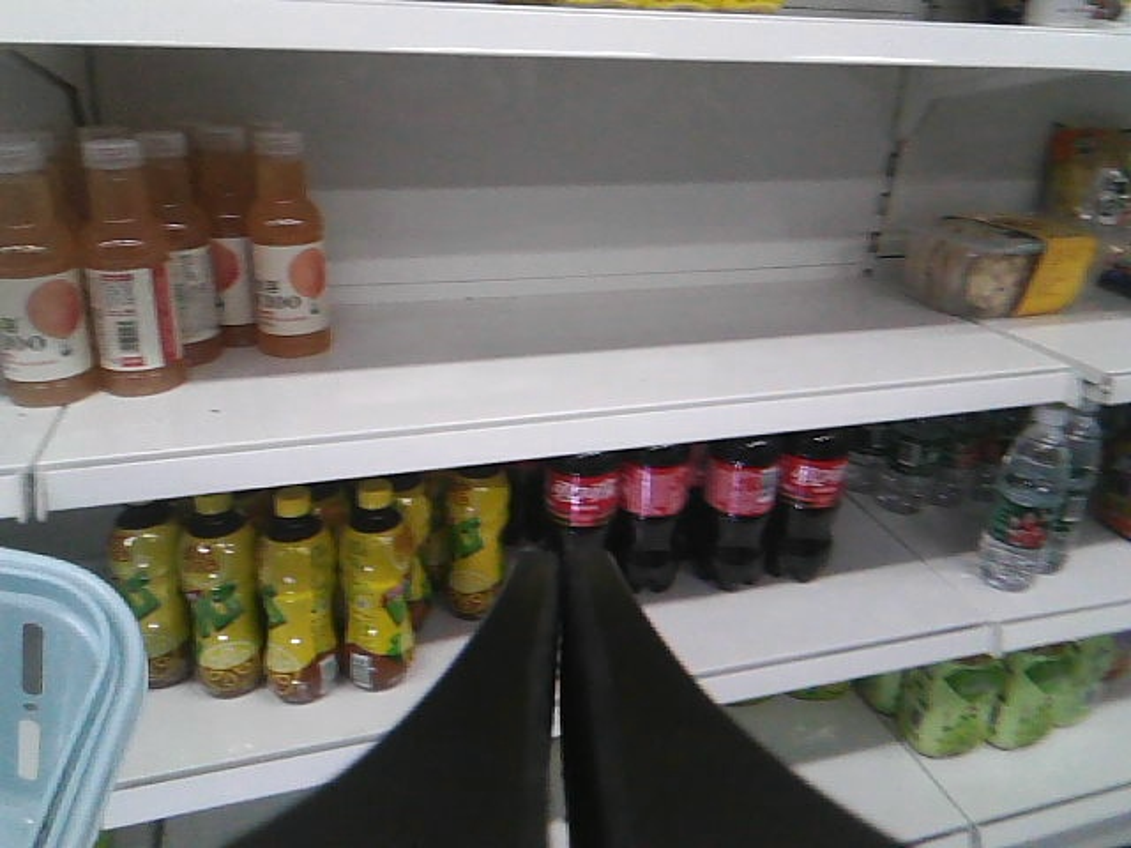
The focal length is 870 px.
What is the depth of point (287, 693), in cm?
80.4
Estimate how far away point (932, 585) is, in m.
1.025
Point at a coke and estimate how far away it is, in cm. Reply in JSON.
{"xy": [799, 534], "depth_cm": 98.0}
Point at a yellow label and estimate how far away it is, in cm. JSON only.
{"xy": [379, 560], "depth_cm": 77.4}
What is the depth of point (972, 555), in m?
1.081
